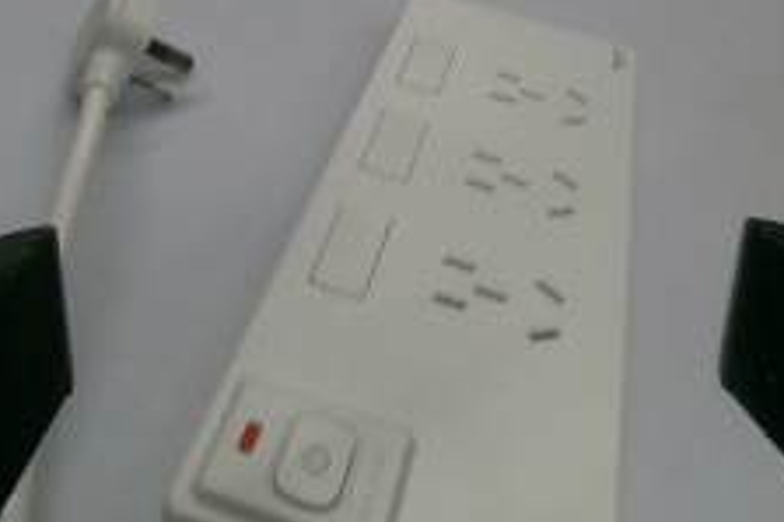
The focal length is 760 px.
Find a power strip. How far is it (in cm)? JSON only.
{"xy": [393, 495], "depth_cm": 14.5}
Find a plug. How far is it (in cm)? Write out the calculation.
Location: (117, 47)
Edges: (85, 24), (188, 75)
Span in the image = √((188 - 85)² + (75 - 24)²) = 115 px
Actual span ≈ 3.7 cm
Depth = focal length · actual span / span in the image = 760 · 3.7 / 115 = 24.5 cm
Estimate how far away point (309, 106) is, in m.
0.267
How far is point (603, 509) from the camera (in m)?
0.151
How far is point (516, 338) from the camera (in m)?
0.178
